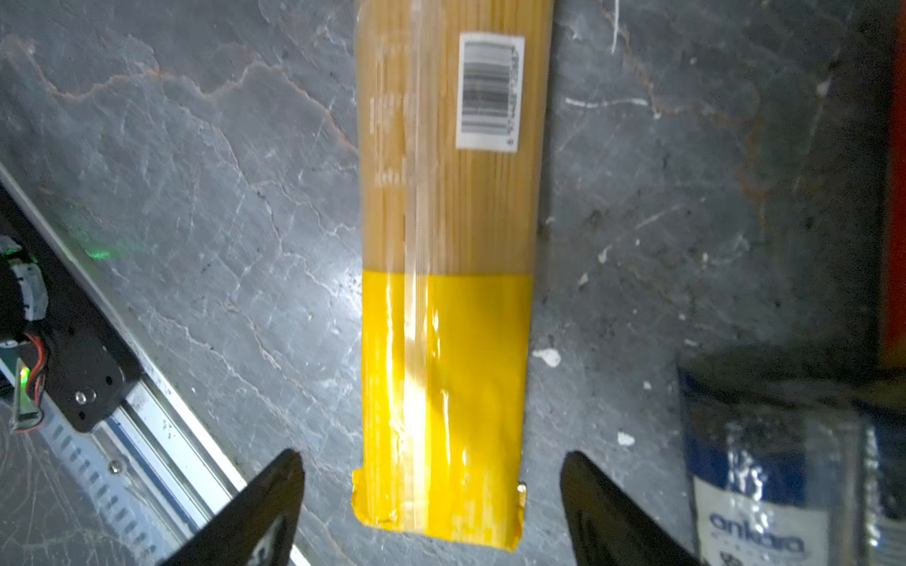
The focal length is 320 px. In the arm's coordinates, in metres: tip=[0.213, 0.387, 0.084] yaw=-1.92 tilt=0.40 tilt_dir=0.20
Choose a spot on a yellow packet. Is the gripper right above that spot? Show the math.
Yellow packet: at (444, 392)
Where the gripper would land: (453, 389)
Error right in the picture: about -0.004 m
Error up in the picture: about -0.001 m
Picture right, in the arm's axes = (cos(yaw), sin(yaw)) = (cos(-1.92), sin(-1.92)) = (-0.342, -0.940)
Picture up, in the arm's axes = (-sin(yaw), cos(yaw)) = (0.940, -0.342)
Move = error right * picture right + error up * picture up = -0.004 * (-0.342, -0.940) + (-0.001) * (0.940, -0.342) = (0.000, 0.004) m
Target = tip + move = (0.213, 0.387) + (0.000, 0.004) = (0.213, 0.391) m
Length of the move = sqrt(0.000^2 + 0.004^2) = 0.004 m
Lined up (within 0.02 m)? 0.004 < 0.02, so yes
